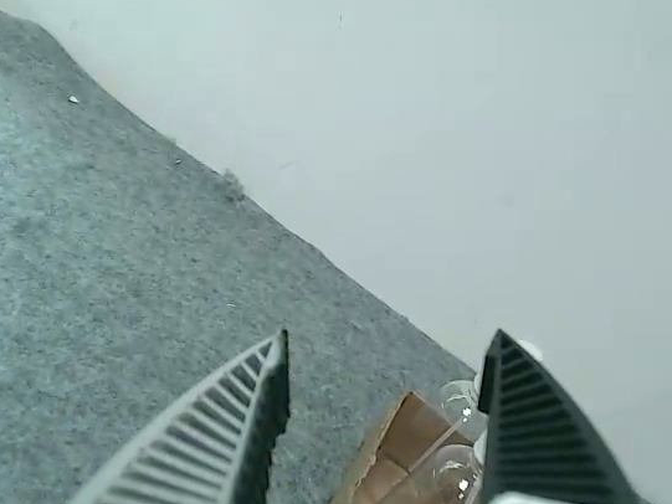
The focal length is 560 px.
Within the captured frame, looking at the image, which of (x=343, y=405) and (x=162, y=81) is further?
(x=162, y=81)

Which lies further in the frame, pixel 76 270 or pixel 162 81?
pixel 162 81

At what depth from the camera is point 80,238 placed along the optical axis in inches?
16.32

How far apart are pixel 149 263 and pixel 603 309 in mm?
401

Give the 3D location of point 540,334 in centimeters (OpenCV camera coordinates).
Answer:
(20.2, 8.1, 54.6)

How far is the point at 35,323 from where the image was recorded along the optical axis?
0.332 meters

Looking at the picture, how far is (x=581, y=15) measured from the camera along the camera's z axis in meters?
0.439

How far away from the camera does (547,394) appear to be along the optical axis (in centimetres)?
9.4

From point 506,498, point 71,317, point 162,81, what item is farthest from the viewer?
point 162,81

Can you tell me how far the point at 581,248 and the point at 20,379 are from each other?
444 mm

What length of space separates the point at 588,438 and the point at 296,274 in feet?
1.516

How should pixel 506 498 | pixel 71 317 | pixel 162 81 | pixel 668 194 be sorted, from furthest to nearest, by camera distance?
pixel 162 81, pixel 668 194, pixel 71 317, pixel 506 498

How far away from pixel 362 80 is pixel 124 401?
35.1 cm

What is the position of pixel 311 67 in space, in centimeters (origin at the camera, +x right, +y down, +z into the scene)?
(-2.3, -17.5, 54.2)

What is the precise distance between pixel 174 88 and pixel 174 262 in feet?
0.779

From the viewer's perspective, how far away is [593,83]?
1.481 feet

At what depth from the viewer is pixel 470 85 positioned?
49.0 centimetres

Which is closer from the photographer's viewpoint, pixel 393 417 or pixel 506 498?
pixel 506 498

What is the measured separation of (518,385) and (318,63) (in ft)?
1.593

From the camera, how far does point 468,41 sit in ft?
1.569

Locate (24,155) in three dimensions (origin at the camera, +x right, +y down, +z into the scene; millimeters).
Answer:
(-245, -75, 454)

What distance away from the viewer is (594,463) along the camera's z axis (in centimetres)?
7.8

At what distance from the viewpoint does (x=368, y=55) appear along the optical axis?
51.7 centimetres
